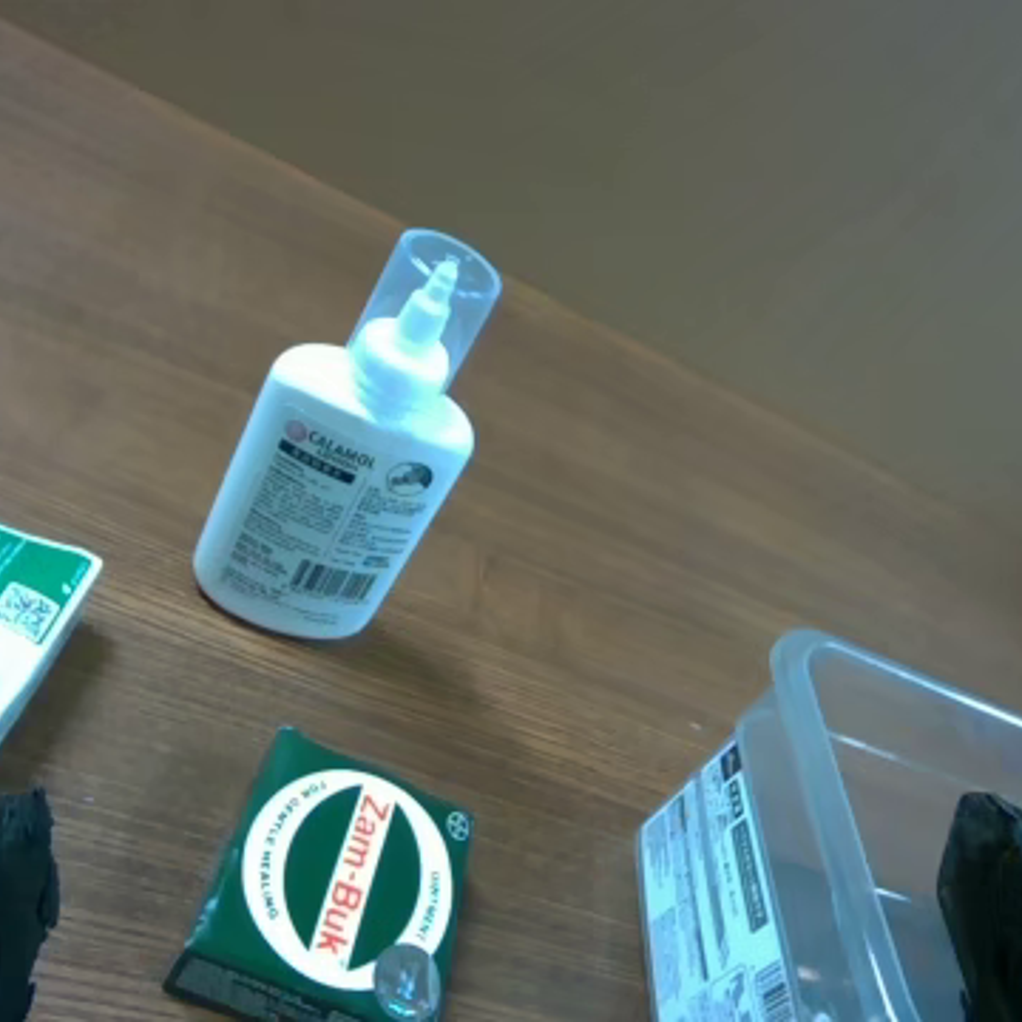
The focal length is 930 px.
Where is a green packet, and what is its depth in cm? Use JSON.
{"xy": [342, 864], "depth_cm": 23.2}
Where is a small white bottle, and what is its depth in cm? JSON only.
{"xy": [353, 449], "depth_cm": 25.9}
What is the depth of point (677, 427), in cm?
57.6
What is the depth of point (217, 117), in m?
0.559
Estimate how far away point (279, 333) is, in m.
0.436
